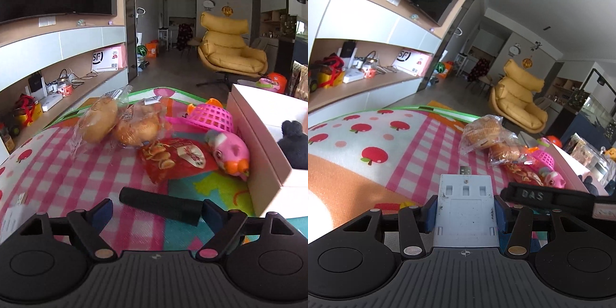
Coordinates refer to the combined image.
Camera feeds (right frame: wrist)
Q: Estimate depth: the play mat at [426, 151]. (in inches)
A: I'd estimate 9.1in.
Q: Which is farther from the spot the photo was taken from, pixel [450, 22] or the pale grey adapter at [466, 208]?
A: Pixel [450, 22] is more distant.
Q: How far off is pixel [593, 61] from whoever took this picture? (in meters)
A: Pixel [593, 61] sits about 2.806m away.
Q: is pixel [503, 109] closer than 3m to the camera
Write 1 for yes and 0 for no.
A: 1
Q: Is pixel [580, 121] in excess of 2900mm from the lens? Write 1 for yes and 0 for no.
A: 0
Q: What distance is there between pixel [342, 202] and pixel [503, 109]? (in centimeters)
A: Roughly 188.3cm in a straight line.
